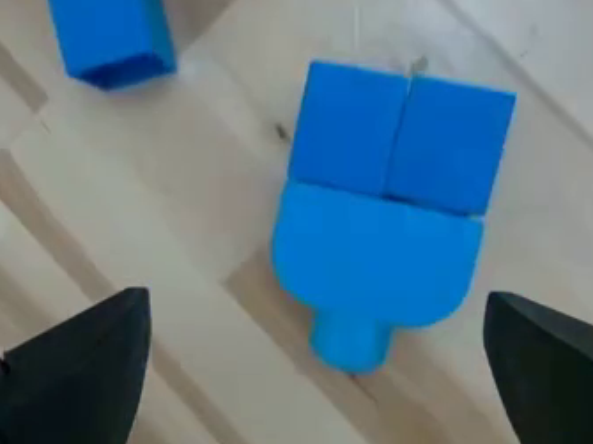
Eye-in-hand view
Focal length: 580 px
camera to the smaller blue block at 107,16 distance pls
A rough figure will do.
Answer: 19 cm
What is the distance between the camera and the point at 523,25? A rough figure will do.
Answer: 21 cm
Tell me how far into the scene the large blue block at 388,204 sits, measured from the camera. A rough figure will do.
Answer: 18 cm
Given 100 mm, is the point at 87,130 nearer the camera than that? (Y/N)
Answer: N
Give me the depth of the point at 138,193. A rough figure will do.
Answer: 22 cm
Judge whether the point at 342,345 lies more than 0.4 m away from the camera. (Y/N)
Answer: N
